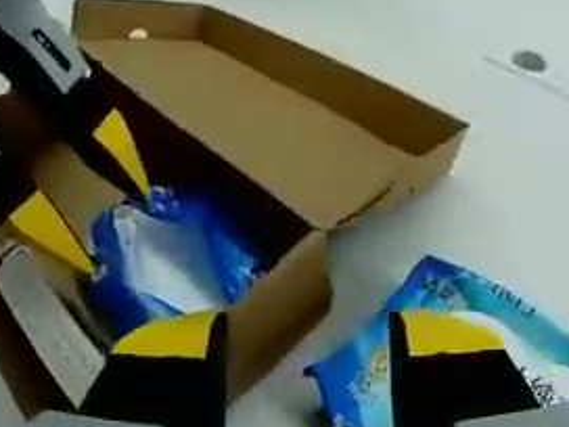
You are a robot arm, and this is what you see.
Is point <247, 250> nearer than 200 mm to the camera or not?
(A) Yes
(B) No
(B)

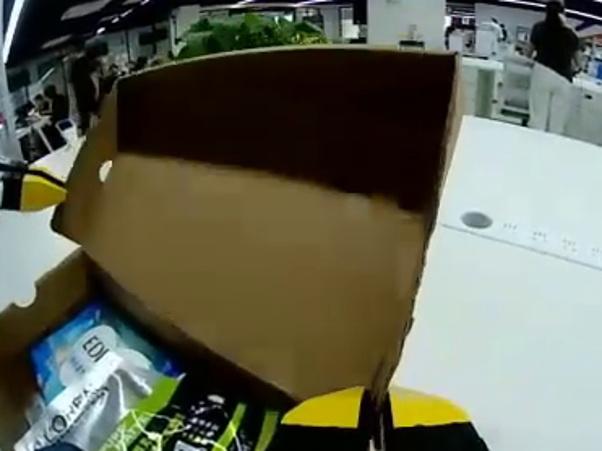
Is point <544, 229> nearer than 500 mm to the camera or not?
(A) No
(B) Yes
(B)

